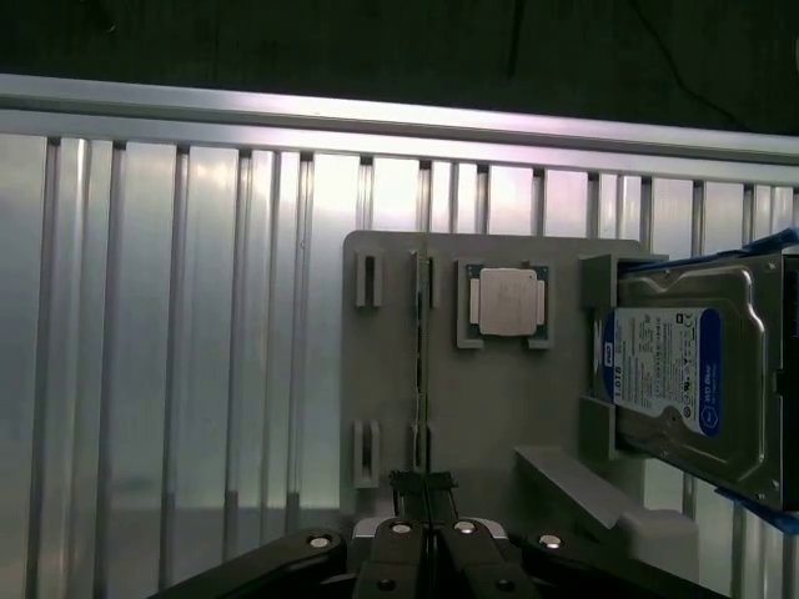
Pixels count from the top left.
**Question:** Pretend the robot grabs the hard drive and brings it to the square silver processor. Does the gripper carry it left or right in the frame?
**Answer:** left

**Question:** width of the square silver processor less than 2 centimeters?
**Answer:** no

